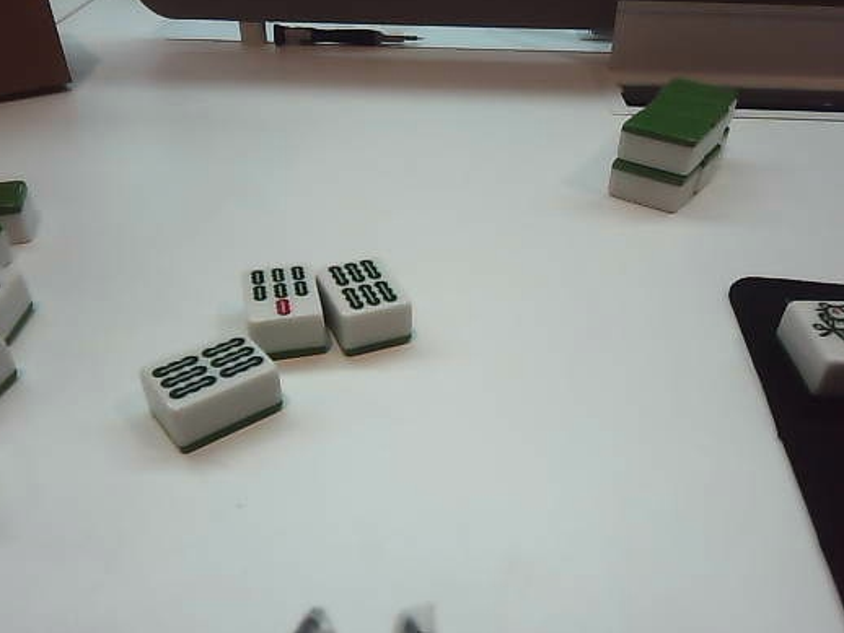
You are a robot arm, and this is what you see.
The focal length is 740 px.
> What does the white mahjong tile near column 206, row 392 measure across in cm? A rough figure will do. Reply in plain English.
The white mahjong tile near column 206, row 392 has a width of 5 cm.
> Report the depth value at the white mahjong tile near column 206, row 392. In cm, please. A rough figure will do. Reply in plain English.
The white mahjong tile near column 206, row 392 appears at a camera distance of 28 cm.
